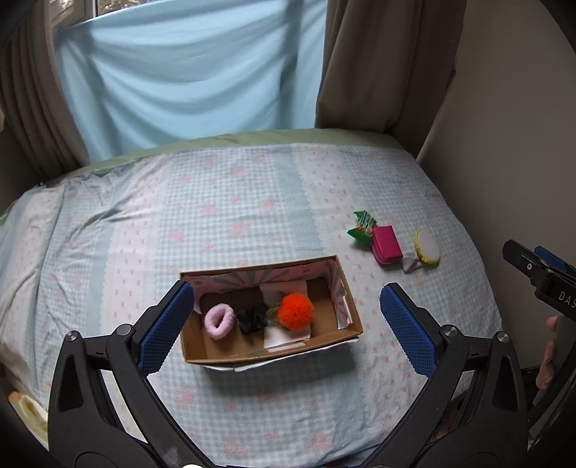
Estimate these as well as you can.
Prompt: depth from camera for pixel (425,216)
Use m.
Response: I'd say 0.703 m.

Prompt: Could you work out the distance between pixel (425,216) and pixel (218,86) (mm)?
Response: Just about 977 mm.

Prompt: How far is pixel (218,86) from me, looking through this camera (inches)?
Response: 30.9 in from the camera.

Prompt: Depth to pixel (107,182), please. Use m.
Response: Approximately 0.667 m.

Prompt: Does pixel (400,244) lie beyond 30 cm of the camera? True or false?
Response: True

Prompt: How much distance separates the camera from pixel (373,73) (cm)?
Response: Depth: 67.4 cm.

